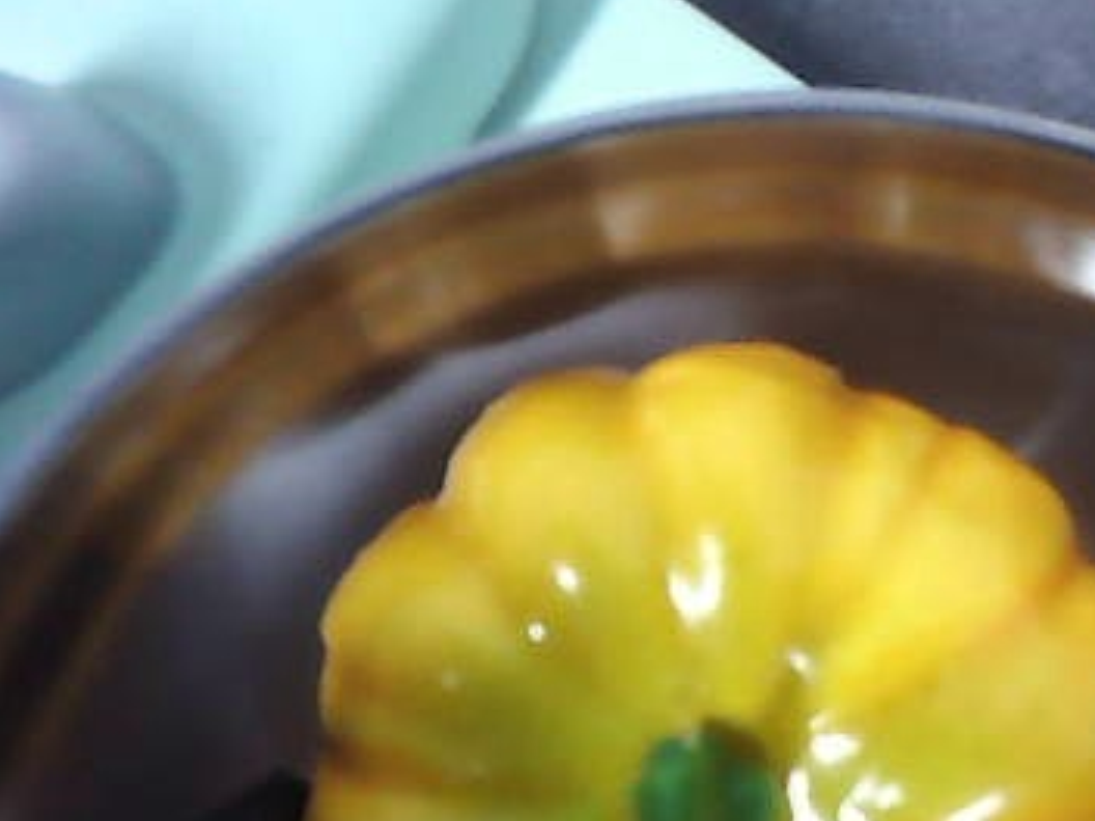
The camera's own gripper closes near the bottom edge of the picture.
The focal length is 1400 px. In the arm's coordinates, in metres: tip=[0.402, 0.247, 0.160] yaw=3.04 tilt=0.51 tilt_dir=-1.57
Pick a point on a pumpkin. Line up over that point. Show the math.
Pumpkin: pixel (729, 782)
Spot straight below the gripper: (726, 816)
Gap right in the image ~ 0.000 m
Gap up in the image ~ 0.005 m
Image right, in the arm's axes = (cos(yaw), sin(yaw)) = (cos(3.04), sin(3.04)) = (-0.995, 0.101)
Image up, in the arm's axes = (-sin(yaw), cos(yaw)) = (-0.101, -0.995)
Move = gap right * image right + gap up * image up = 0.000 * (-0.995, 0.101) + 0.005 * (-0.101, -0.995) = (-0.001, -0.005) m
Goal = tip + move = (0.402, 0.247) + (-0.001, -0.005) = (0.401, 0.242) m
Length of the move = sqrt((-0.001)**2 + (-0.005)**2) = 0.005 m
Lined up already (within 0.02 m)? 0.005 < 0.02, so yes
